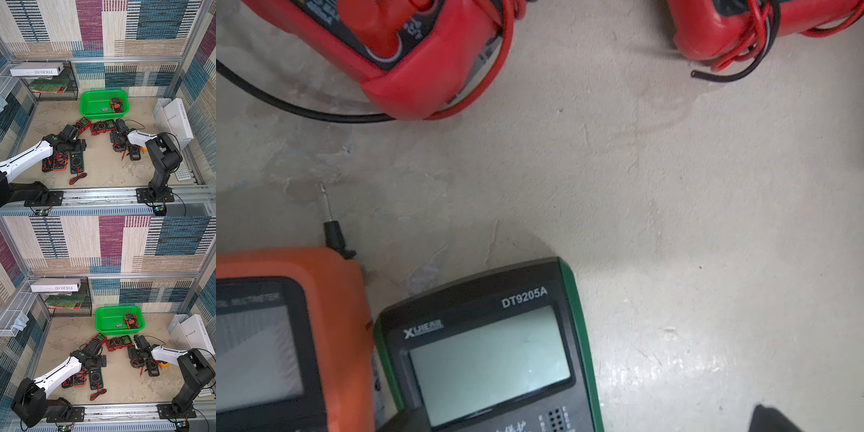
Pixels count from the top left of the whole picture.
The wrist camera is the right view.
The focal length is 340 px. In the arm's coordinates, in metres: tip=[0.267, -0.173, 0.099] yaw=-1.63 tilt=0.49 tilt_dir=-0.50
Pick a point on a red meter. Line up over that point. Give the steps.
Red meter: at (693, 16)
Spot straight below the gripper: (561, 350)
Offset right in the picture: about 0.055 m
Offset up in the picture: about 0.135 m
Picture right, in the arm's axes = (cos(yaw), sin(yaw)) = (cos(-1.63), sin(-1.63)) = (-0.059, -0.998)
Picture up, in the arm's axes = (-sin(yaw), cos(yaw)) = (0.998, -0.059)
Move = offset right * picture right + offset up * picture up = 0.055 * (-0.059, -0.998) + 0.135 * (0.998, -0.059) = (0.131, -0.063) m
New position = tip + move = (0.267, -0.173) + (0.131, -0.063) = (0.398, -0.236) m
Distance to move = sqrt(0.131^2 + (-0.063)^2) = 0.145 m
Lined up to begin with (within 0.02 m)? 0.145 >= 0.02, so no
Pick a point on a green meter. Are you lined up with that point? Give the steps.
Green meter: at (499, 401)
Spot straight below the gripper: (561, 350)
Offset right in the picture: about -0.027 m
Offset up in the picture: about -0.020 m
Picture right, in the arm's axes = (cos(yaw), sin(yaw)) = (cos(-1.63), sin(-1.63)) = (-0.059, -0.998)
Picture up, in the arm's axes = (-sin(yaw), cos(yaw)) = (0.998, -0.059)
Move = offset right * picture right + offset up * picture up = -0.027 * (-0.059, -0.998) + (-0.020) * (0.998, -0.059) = (-0.018, 0.028) m
New position = tip + move = (0.267, -0.173) + (-0.018, 0.028) = (0.249, -0.145) m
Distance to move = sqrt((-0.018)^2 + 0.028^2) = 0.033 m
Lined up (within 0.02 m)? 0.033 >= 0.02, so no
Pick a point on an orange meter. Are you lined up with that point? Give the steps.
Orange meter: at (225, 359)
Spot straight below the gripper: (561, 350)
Offset right in the picture: about -0.114 m
Offset up in the picture: about 0.010 m, after correcting for the viewing angle (in raw pixels, the point is below the landing spot)
Picture right, in the arm's axes = (cos(yaw), sin(yaw)) = (cos(-1.63), sin(-1.63)) = (-0.059, -0.998)
Picture up, in the arm's axes = (-sin(yaw), cos(yaw)) = (0.998, -0.059)
Move = offset right * picture right + offset up * picture up = -0.114 * (-0.059, -0.998) + 0.010 * (0.998, -0.059) = (0.017, 0.113) m
New position = tip + move = (0.267, -0.173) + (0.017, 0.113) = (0.284, -0.060) m
Distance to move = sqrt(0.017^2 + 0.113^2) = 0.114 m
Lined up (within 0.02 m)? 0.114 >= 0.02, so no
